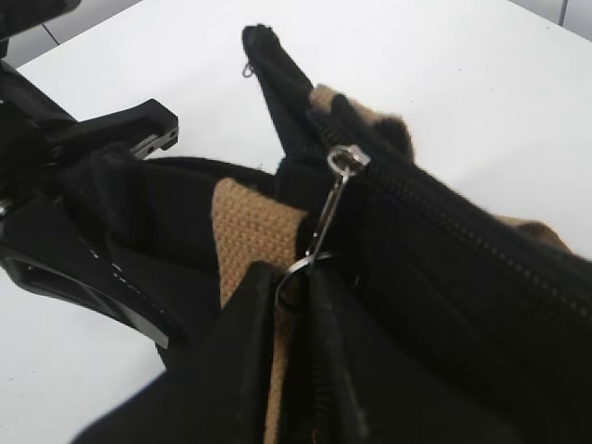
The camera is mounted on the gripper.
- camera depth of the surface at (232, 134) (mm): 384
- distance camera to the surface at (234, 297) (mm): 97
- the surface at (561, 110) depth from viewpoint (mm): 311
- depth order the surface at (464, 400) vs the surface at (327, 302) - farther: surface at (327, 302)
